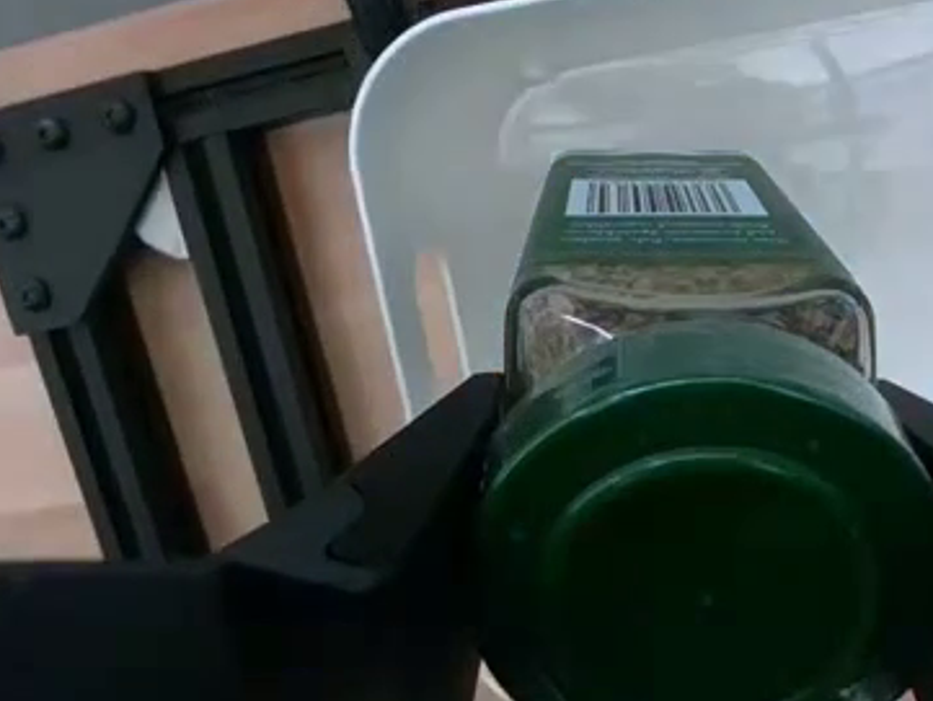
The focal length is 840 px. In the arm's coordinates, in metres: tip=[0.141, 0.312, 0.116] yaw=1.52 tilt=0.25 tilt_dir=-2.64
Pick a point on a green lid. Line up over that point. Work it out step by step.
Green lid: at (699, 477)
Spot straight below the gripper: (656, 418)
Error right in the picture: about 0.005 m
Error up in the picture: about 0.007 m, after correcting for the viewing angle (in raw pixels, the point is below the landing spot)
Picture right, in the arm's axes = (cos(yaw), sin(yaw)) = (cos(1.52), sin(1.52)) = (0.051, 0.999)
Picture up, in the arm's axes = (-sin(yaw), cos(yaw)) = (-0.999, 0.051)
Move = error right * picture right + error up * picture up = 0.005 * (0.051, 0.999) + 0.007 * (-0.999, 0.051) = (-0.007, 0.005) m
Target = tip + move = (0.141, 0.312) + (-0.007, 0.005) = (0.134, 0.317) m
Length of the move = sqrt((-0.007)^2 + 0.005^2) = 0.009 m
Lined up already (within 0.02 m)? 0.009 < 0.02, so yes
